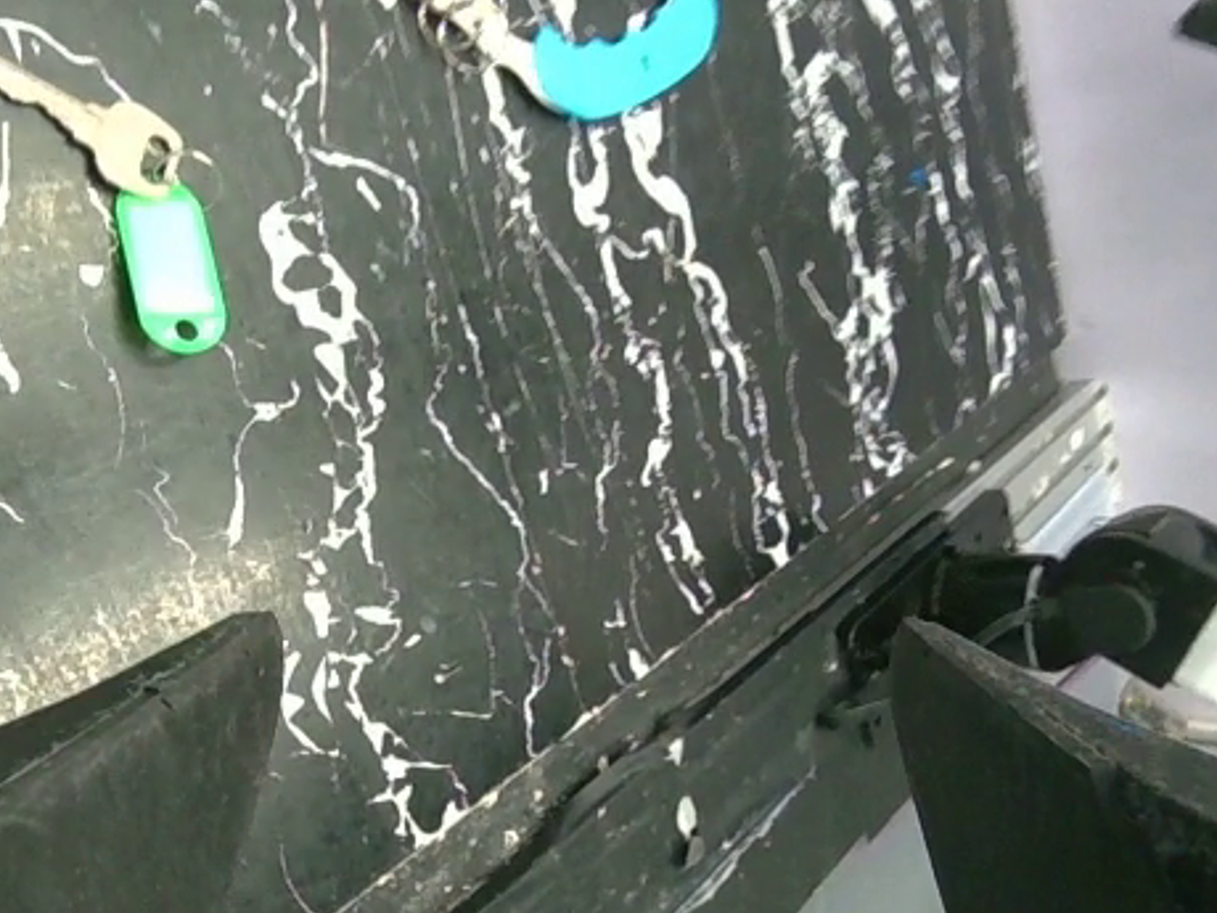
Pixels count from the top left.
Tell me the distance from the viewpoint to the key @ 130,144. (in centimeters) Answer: About 26.8 cm.
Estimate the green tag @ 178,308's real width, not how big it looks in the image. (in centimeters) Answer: It measures about 2.2 cm.
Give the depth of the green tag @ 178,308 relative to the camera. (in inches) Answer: 10.6 in.
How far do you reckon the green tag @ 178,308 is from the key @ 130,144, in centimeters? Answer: Close to 4.5 cm.
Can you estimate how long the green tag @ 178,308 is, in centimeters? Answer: My estimate is 4.1 cm.
